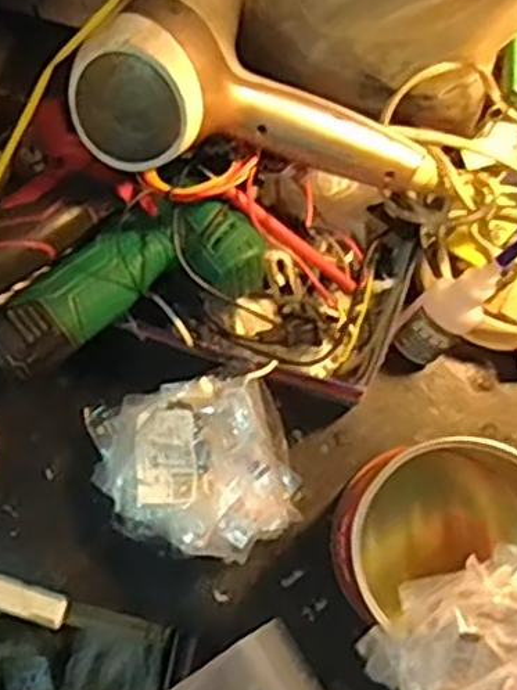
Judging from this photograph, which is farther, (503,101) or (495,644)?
(503,101)

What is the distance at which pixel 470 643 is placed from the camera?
15.77 inches

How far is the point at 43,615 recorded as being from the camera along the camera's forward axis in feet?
1.817

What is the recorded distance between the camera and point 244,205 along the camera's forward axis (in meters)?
0.532

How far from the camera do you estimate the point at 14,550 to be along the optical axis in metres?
0.564

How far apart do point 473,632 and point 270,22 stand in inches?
15.06

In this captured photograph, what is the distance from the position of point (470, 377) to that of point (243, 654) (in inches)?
11.09

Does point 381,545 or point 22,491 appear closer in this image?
point 22,491

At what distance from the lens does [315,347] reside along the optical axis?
576mm

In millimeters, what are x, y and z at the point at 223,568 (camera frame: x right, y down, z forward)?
(-24, 149, 575)

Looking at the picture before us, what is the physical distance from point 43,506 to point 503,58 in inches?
17.07

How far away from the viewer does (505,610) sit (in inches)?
16.17

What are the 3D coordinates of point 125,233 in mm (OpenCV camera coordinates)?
(-83, -69, 526)

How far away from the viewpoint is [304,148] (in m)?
0.518

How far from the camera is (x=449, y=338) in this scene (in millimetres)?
584

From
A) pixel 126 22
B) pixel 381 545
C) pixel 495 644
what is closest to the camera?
pixel 495 644

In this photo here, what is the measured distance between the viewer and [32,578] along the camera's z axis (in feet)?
1.842

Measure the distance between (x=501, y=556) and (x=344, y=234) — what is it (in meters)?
0.228

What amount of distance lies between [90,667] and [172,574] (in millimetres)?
153

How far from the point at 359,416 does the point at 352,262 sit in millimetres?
110

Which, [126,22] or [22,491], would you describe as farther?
[22,491]

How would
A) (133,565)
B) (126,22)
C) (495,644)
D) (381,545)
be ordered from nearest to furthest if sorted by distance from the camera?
(495,644) → (126,22) → (133,565) → (381,545)

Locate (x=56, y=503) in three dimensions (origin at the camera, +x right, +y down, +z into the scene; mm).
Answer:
(-137, 108, 571)
